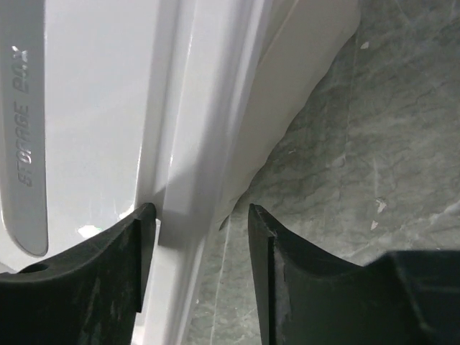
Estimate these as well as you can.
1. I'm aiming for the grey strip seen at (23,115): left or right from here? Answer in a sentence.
With the gripper as reference, the grey strip seen at (23,115) sits to the left.
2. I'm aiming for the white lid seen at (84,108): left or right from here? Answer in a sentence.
With the gripper as reference, the white lid seen at (84,108) sits to the left.
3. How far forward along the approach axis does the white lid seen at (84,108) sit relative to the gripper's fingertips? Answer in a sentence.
The remaining forward travel before the fingers are even with the white lid seen at (84,108) is 1.4 inches.
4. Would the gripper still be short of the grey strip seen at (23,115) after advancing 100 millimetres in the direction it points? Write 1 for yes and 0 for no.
0
